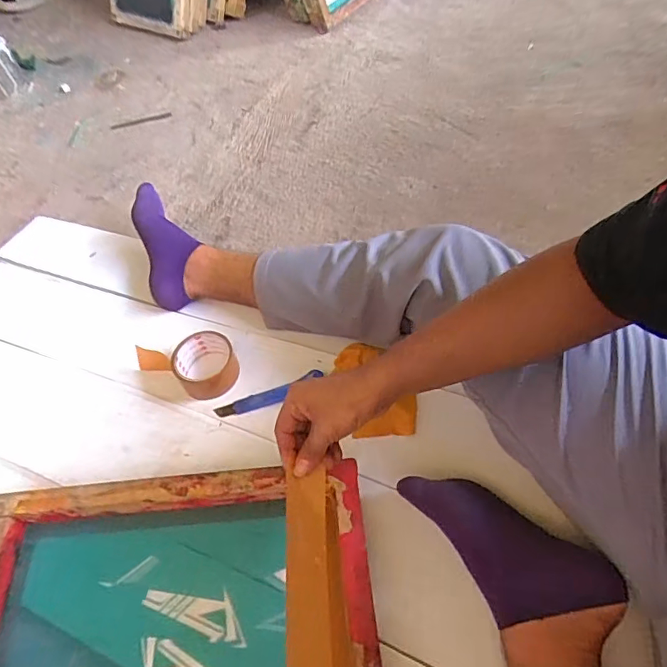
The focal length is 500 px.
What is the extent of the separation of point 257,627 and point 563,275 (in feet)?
1.605

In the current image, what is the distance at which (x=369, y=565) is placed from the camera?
59.9 centimetres

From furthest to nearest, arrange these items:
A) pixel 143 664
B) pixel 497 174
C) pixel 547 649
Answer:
pixel 497 174, pixel 143 664, pixel 547 649

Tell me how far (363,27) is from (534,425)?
1224mm

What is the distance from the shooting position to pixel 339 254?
2.255ft

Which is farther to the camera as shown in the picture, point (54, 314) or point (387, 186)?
point (387, 186)

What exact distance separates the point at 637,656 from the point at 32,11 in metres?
2.066

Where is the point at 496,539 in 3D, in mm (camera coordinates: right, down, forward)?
(176, 221, 557)

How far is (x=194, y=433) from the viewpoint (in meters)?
0.696

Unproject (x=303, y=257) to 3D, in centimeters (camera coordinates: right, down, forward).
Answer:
(-4.4, -11.3, 72.8)

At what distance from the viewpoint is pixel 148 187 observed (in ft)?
2.779

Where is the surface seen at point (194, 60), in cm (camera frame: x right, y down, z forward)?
(-37.2, -73.0, 126.9)

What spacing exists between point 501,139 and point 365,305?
55.5 cm

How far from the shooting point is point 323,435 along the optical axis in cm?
50.6

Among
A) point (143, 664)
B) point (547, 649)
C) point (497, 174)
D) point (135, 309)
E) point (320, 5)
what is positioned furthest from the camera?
point (320, 5)

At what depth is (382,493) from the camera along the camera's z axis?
25.23 inches

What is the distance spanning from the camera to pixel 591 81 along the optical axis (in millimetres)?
1101

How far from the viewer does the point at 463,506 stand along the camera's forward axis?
57.6cm

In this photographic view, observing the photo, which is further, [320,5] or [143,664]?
[320,5]

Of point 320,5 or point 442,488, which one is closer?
point 442,488

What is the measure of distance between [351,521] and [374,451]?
102 mm

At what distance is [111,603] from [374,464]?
1.135ft

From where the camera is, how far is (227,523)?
0.625 meters
